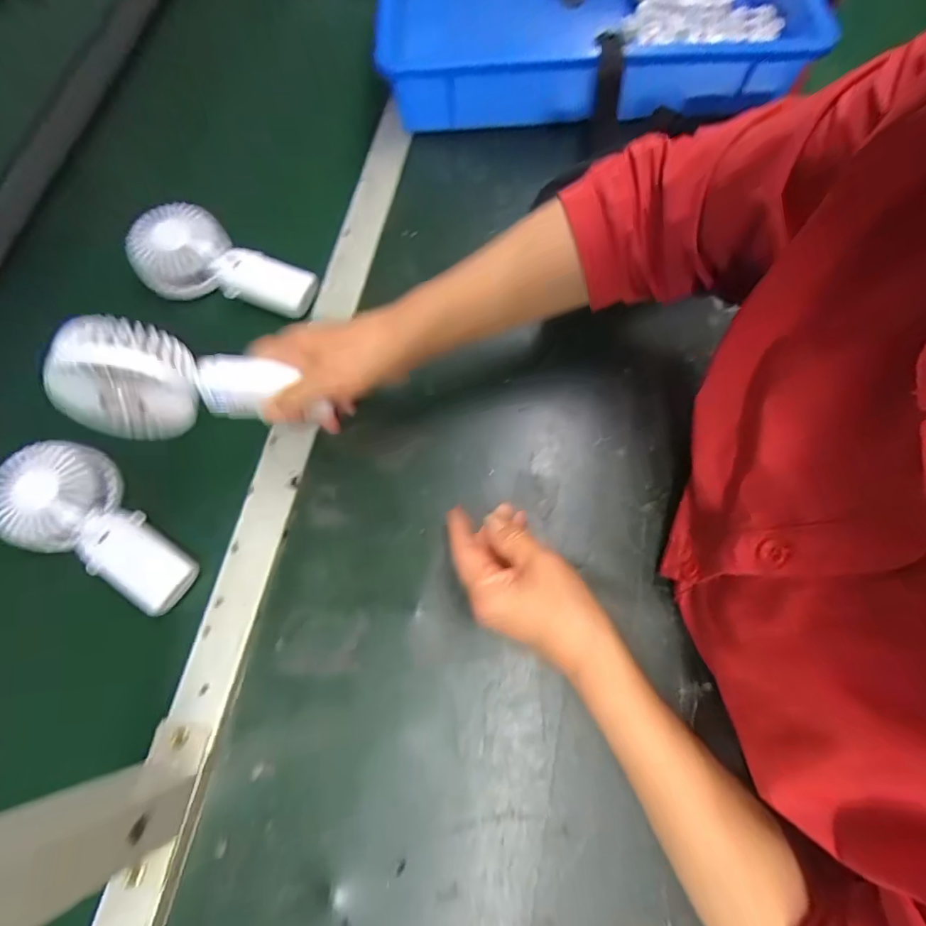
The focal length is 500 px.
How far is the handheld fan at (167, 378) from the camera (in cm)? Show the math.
Edge pixels: (47, 354), (264, 417)
Actual span: about 16.0 cm
Apparent span = sqrt((264 - 47)^2 + (417 - 354)^2) = 226 px
Distance = focal length * actual span / apparent span = 500 * 16.0 / 226 = 35.4 cm
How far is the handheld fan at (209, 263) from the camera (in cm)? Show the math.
Edge pixels: (135, 220), (301, 318)
Actual span: about 19.5 cm
Apparent span = sqrt((301 - 135)^2 + (318 - 220)^2) = 193 px
Distance = focal length * actual span / apparent span = 500 * 19.5 / 193 = 50.5 cm
